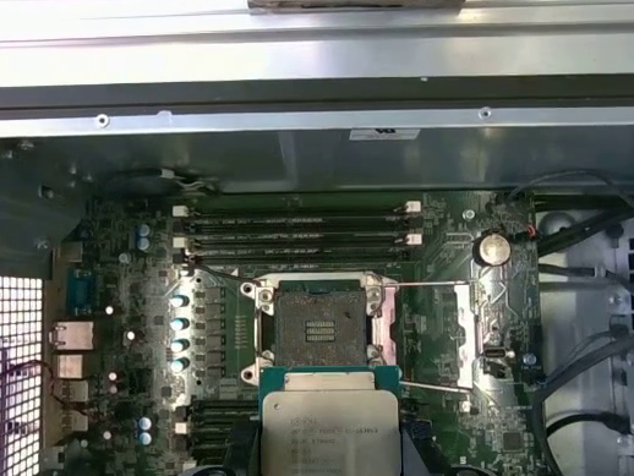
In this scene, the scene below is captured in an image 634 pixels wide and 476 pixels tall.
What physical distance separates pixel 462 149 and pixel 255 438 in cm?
16.5

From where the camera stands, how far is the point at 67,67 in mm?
339

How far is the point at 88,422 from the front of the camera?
297mm

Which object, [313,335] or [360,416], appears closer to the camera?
[360,416]

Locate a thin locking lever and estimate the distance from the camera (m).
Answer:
(440, 386), 0.310 m

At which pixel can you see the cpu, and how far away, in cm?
[329, 450], 14.9 cm

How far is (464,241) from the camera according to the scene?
32.2cm

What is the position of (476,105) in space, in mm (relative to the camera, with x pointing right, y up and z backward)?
(57, 47, -177)

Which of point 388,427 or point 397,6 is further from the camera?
point 397,6

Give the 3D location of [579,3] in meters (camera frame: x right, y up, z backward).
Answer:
(0.188, 0.168, -0.357)

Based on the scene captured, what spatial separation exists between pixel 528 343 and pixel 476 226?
0.082 meters

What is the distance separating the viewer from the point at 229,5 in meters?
0.349

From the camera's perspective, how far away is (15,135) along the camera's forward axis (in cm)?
17.4

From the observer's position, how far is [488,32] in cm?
35.1

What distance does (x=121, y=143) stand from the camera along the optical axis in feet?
0.708

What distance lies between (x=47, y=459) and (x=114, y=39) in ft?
0.919

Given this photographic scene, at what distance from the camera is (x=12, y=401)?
24.4cm

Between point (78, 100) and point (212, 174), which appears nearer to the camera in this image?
point (78, 100)

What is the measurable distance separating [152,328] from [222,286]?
0.053 m
